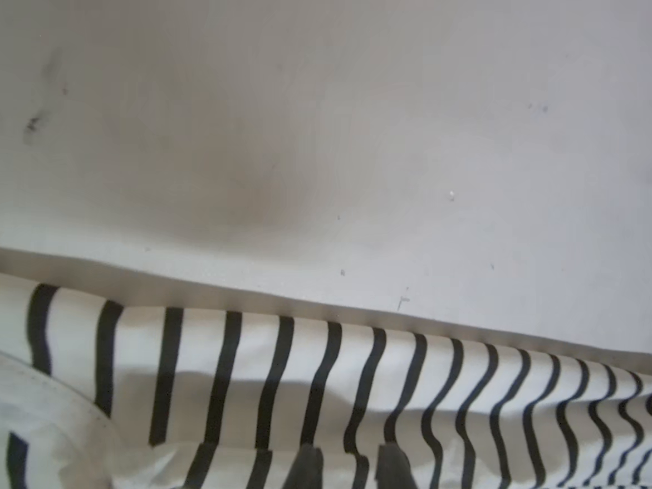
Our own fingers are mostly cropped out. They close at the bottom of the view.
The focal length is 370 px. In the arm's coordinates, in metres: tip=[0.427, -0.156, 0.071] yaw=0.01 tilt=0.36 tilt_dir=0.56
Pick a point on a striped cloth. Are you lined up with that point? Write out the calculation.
Striped cloth: at (57, 438)
Going straight down, the gripper lands at: (302, 356)
Offset right in the image: about -0.087 m
Offset up in the image: about -0.017 m
Image right, in the arm's axes = (cos(yaw), sin(yaw)) = (cos(0.01), sin(0.01)) = (1.000, 0.010)
Image up, in the arm's axes = (-sin(yaw), cos(yaw)) = (-0.010, 1.000)
Move = offset right * image right + offset up * image up = -0.087 * (1.000, 0.010) + (-0.017) * (-0.010, 1.000) = (-0.087, -0.018) m
New position = tip + move = (0.427, -0.156) + (-0.087, -0.018) = (0.340, -0.174) m
Length of the move = sqrt((-0.087)^2 + (-0.018)^2) = 0.089 m
Lined up (within 0.02 m)? 0.089 >= 0.02, so no
